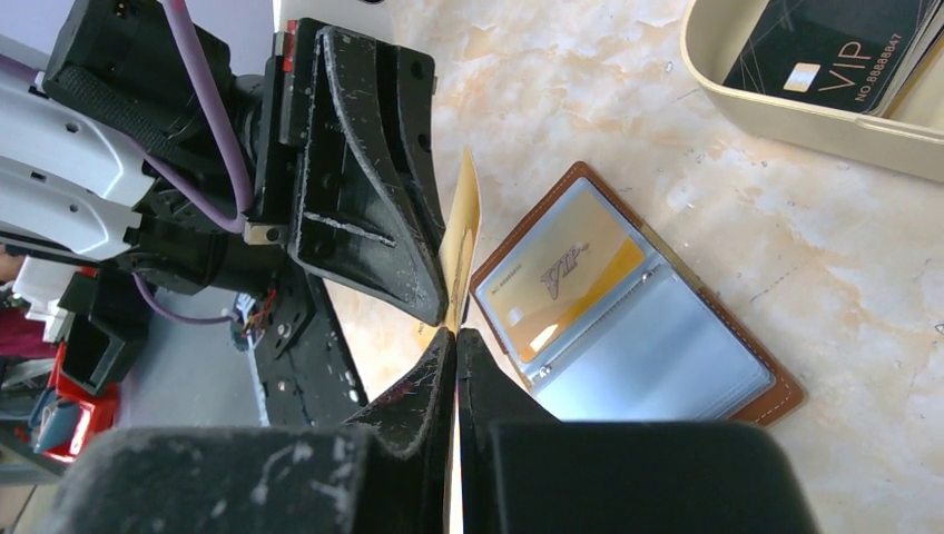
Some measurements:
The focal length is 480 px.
Input: quick one: in the image, would the card holder at (627,347) go down or up to get to the black VIP card at (824,50)?
Output: up
Input: The card holder at (627,347) stays put; if you carried the black VIP card at (824,50) there, would you move it right or left across the image?
Output: left
Input: To put the black VIP card at (824,50) where the gold credit card at (574,256) is, should it go right or left in the photo?
Output: left
Input: On the screen, which way vertically is the black VIP card at (824,50) from the gold credit card at (574,256)? Up or down?
Output: up
